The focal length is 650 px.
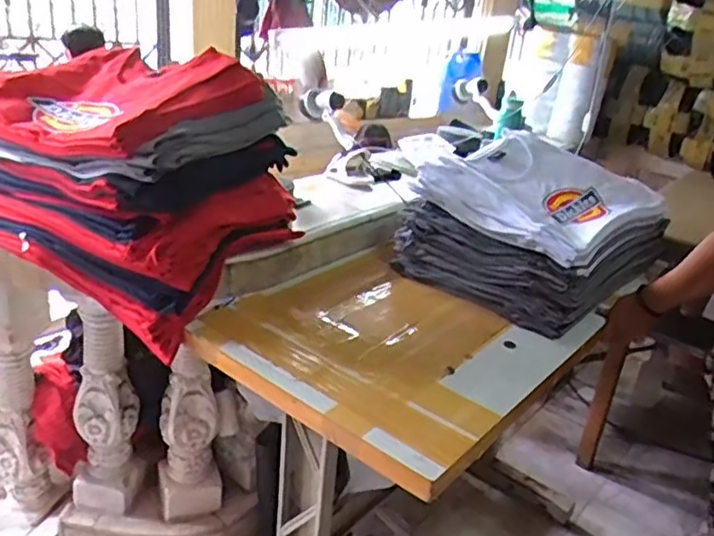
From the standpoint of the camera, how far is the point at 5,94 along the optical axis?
118.9 cm

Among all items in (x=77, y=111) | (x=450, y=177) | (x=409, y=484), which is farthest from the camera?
(x=450, y=177)

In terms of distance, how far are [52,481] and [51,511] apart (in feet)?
0.229

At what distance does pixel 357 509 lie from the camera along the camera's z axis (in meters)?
1.429

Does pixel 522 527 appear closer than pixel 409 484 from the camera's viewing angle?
No

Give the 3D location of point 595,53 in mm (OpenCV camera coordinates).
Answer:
(661, -594, 1800)

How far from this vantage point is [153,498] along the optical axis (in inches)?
62.13

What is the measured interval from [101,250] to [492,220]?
0.729 m

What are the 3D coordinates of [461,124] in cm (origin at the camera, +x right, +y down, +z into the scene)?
(33.1, -45.7, 206.2)

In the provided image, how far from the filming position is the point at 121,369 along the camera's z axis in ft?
4.555

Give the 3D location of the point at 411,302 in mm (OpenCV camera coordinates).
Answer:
(115, 73, 1369)

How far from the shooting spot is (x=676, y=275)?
49.53 inches

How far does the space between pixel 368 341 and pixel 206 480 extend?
63.4 centimetres

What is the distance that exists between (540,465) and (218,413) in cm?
100.3

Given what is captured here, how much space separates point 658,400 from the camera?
8.193 feet

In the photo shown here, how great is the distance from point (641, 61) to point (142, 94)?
160.7cm

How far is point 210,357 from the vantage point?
1088 millimetres

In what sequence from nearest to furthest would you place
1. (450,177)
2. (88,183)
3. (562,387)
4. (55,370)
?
(88,183), (450,177), (55,370), (562,387)

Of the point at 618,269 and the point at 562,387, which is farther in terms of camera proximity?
the point at 562,387

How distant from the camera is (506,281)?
1.255 meters

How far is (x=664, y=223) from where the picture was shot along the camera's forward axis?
1.613m

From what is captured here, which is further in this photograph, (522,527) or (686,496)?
(686,496)

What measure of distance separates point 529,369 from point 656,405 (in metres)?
1.570
